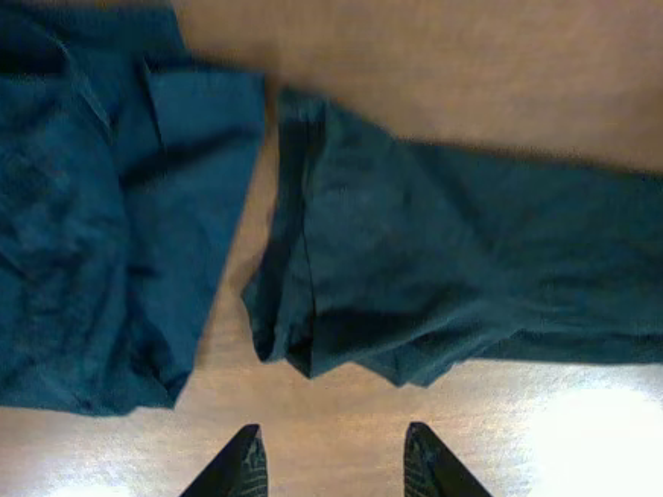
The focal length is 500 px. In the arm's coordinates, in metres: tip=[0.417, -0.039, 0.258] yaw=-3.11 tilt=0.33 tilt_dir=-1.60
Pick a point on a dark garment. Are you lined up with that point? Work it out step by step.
Dark garment: at (55, 143)
Where the gripper would land: (330, 276)
Gap right in the picture ≈ -0.152 m
Gap up in the picture ≈ 0.082 m
Picture right, in the arm's axes = (cos(yaw), sin(yaw)) = (cos(-3.11), sin(-3.11)) = (-1.000, -0.032)
Picture up, in the arm's axes = (-sin(yaw), cos(yaw)) = (0.032, -1.000)
Move = gap right · picture right + gap up · picture up = -0.152 · (-1.000, -0.032) + 0.082 · (0.032, -1.000) = (0.155, -0.077) m
Target = tip + move = (0.417, -0.039) + (0.155, -0.077) = (0.572, -0.116) m
Length of the move = √(0.155² + (-0.077)²) = 0.173 m
Lined up (within 0.02 m)? 0.173 ≥ 0.02, so no
